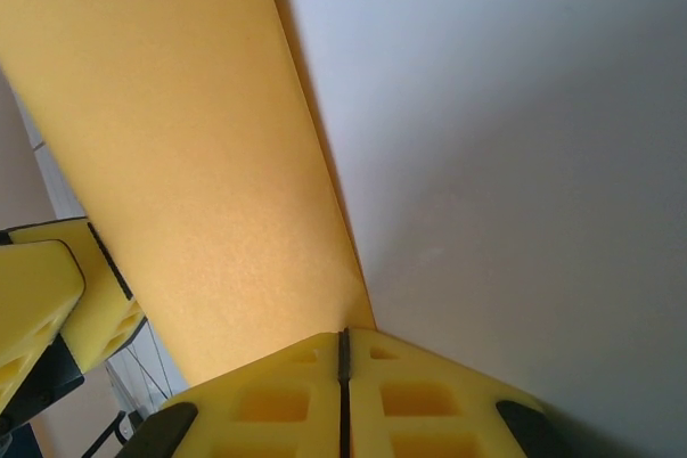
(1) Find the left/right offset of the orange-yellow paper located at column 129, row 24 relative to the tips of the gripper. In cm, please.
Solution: Left 4.0 cm.
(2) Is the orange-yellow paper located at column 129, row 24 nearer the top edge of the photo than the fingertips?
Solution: Yep.
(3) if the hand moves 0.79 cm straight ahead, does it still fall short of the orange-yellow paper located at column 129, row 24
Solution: Yep.
